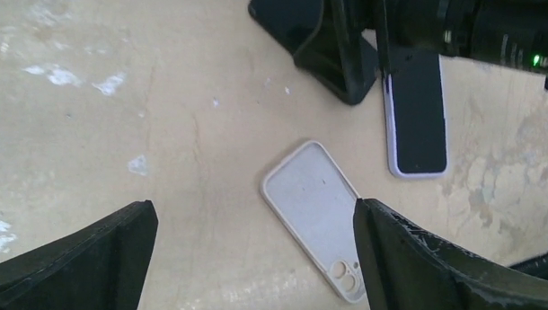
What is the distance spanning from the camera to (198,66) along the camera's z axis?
1.110 ft

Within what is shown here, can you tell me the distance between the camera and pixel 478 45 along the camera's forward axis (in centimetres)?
24.1

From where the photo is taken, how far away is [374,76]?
0.387 metres

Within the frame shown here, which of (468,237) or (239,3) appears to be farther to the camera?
(468,237)

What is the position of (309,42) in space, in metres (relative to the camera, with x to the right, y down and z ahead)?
(0.030, -0.096, 0.325)

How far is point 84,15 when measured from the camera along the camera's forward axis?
0.307 metres

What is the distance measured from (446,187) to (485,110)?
115 mm

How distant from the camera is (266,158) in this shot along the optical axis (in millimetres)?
355

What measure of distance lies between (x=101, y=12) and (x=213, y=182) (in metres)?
0.169

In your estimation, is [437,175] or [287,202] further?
[437,175]

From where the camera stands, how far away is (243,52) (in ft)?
1.162

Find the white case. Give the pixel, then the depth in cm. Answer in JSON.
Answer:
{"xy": [312, 215], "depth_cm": 36.8}

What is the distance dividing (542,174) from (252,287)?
40.1 centimetres

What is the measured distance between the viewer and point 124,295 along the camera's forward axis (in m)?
0.120

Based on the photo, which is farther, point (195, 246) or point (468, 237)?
point (468, 237)

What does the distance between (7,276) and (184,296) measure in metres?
0.261

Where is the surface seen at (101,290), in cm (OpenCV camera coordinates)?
(-4.7, 3.7, 10.6)

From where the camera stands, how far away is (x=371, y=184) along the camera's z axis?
1.294 feet
